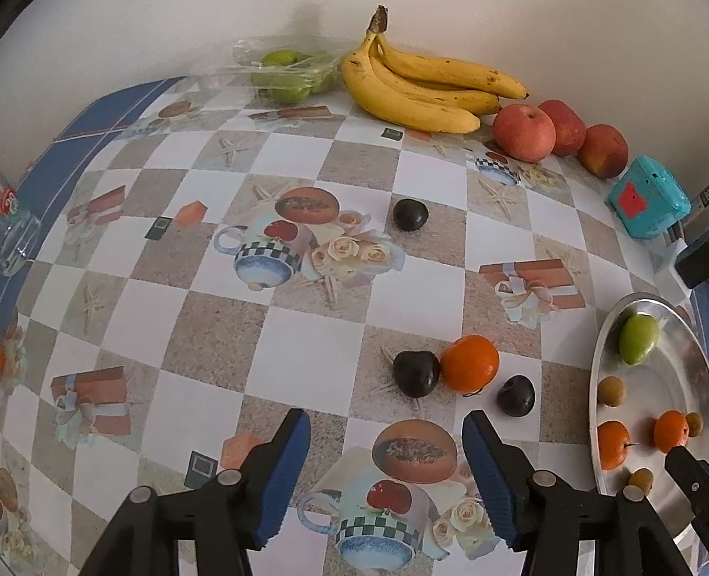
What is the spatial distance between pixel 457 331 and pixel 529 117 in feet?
0.84

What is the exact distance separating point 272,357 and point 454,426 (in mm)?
122

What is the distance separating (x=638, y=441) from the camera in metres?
0.17

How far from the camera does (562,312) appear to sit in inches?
8.78

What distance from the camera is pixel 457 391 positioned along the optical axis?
0.623ft

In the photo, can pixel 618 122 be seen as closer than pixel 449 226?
No

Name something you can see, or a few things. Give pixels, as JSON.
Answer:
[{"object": "teal box", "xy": [648, 198]}, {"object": "bowl", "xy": [692, 349]}]

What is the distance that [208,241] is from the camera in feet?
0.78

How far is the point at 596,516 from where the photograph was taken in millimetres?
46

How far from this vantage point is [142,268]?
224 millimetres

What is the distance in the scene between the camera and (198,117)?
0.32 metres

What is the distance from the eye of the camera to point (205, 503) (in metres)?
0.06

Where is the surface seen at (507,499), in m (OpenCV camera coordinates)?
(0.037, 0.052, 0.060)

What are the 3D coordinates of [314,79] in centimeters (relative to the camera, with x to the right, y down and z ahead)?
(-5.0, -23.5, 30.5)

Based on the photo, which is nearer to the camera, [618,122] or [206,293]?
[206,293]

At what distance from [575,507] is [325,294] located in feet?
0.62

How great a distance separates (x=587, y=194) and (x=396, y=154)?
0.24m

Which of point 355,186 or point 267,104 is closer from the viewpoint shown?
point 355,186
